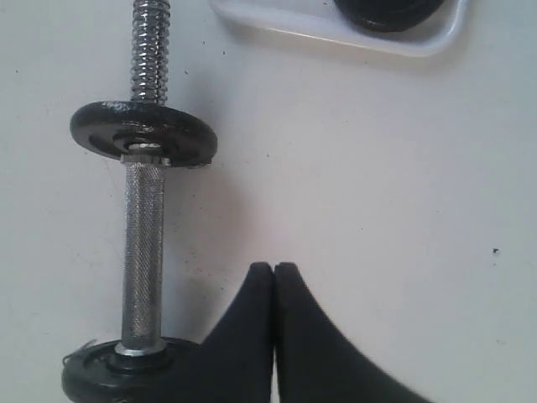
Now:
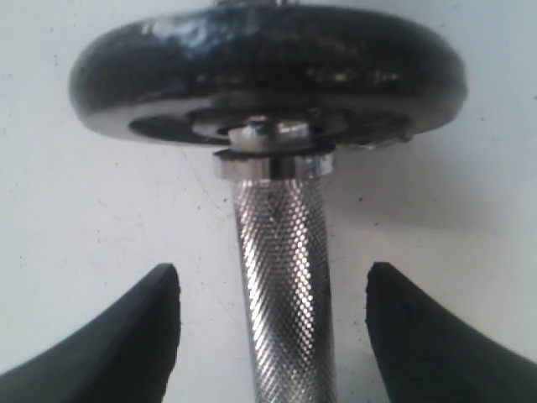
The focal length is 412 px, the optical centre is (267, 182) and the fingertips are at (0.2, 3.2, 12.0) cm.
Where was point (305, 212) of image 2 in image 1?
[154, 180]
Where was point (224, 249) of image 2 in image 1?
[120, 218]
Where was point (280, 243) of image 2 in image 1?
[143, 192]
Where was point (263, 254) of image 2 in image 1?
[135, 198]
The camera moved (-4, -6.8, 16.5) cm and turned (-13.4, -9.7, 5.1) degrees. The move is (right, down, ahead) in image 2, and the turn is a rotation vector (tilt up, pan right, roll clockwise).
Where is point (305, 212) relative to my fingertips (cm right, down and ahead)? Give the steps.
In image 1: (154, 180)
Lens distortion: small
Without the rotation = (154, 180) rotated by (13.4, 9.7, -5.1) degrees = (221, 90)
Shift in y = 90 - 212 = -122 px
Pixels from centre = 90 - 182 = -92 px
Depth = (focal length × move down - pixels from centre × move ahead) / shift = (412 × (-6.8) - (-92) × 16.5) / (-122) = (-2801.6 - (-1518)) / (-122) = -1283.6 / (-122) = 10.5 cm
Right of the camera = (x - centre x) × depth / focal length = (305 - 267) × 10.5 / 412 = 1.0 cm
Down from the camera = (y - centre y) × depth / focal length = (212 - 182) × 10.5 / 412 = 0.8 cm
From the fingertips = (right, down, depth) - fingertips = (1.0, 0.8, 10.5) - (0.2, 3.2, 12.0) = (0.8, -2.4, -1.5) cm
Between the fingers? no
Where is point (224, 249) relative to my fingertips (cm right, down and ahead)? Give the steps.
In image 1: (120, 218)
Lens distortion: small
Without the rotation = (120, 218) rotated by (13.4, 9.7, -5.1) degrees = (194, 131)
Shift in y = 131 - 249 = -118 px
Pixels from centre = 131 - 182 = -51 px
Depth = (focal length × move down - pixels from centre × move ahead) / shift = (412 × (-6.8) - (-51) × 16.5) / (-118) = (-2801.6 - (-841.5)) / (-118) = -1960.1 / (-118) = 16.6 cm
Right of the camera = (x - centre x) × depth / focal length = (224 - 267) × 16.6 / 412 = -1.7 cm
Down from the camera = (y - centre y) × depth / focal length = (249 - 182) × 16.6 / 412 = 2.7 cm
From the fingertips = (right, down, depth) - fingertips = (-1.7, 2.7, 16.6) - (0.2, 3.2, 12.0) = (-1.9, -0.5, 4.6) cm
Between the fingers? no
